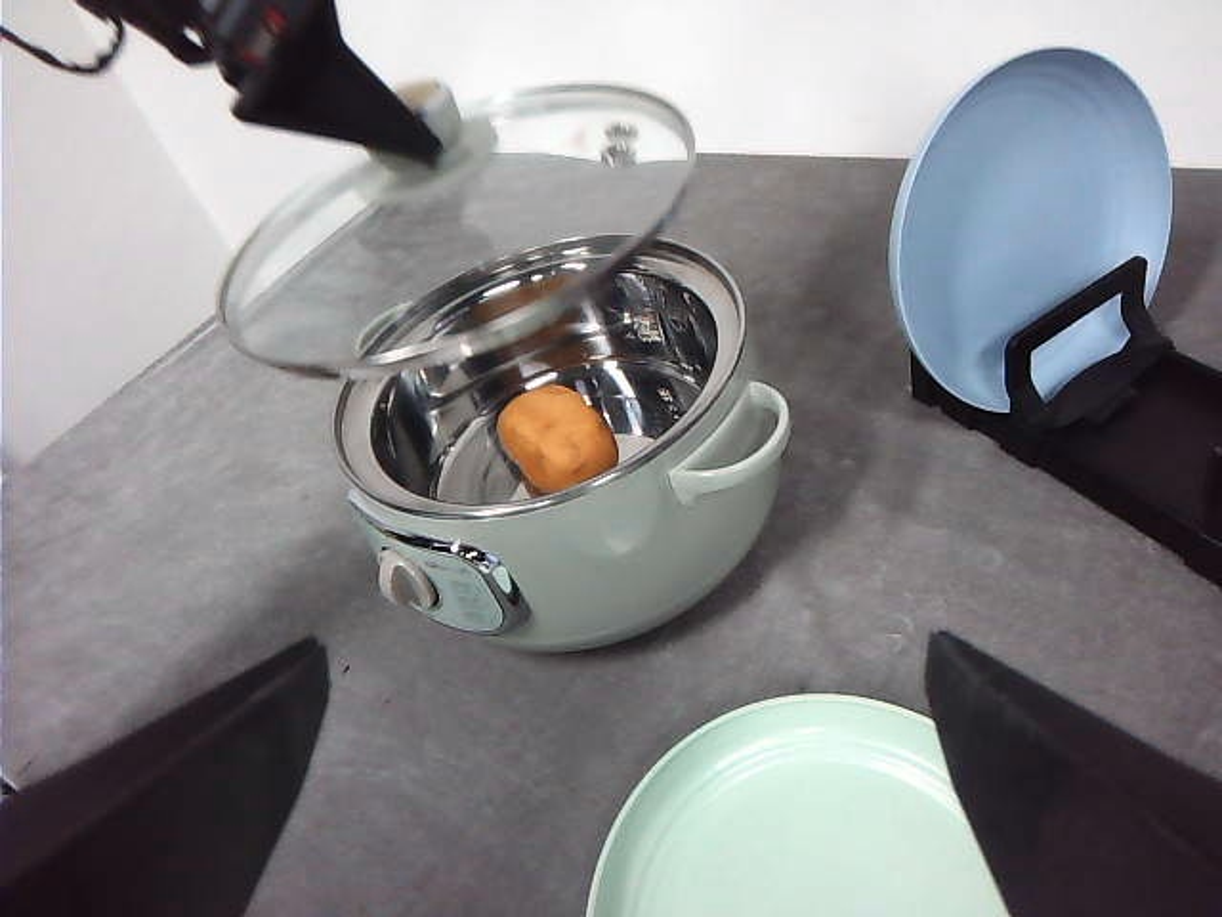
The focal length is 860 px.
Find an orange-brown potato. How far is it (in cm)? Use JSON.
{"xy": [562, 444], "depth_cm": 48.6}
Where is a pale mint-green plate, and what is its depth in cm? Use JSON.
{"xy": [808, 803], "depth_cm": 39.8}
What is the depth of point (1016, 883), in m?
0.100
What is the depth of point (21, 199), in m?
1.266
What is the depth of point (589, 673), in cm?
48.6
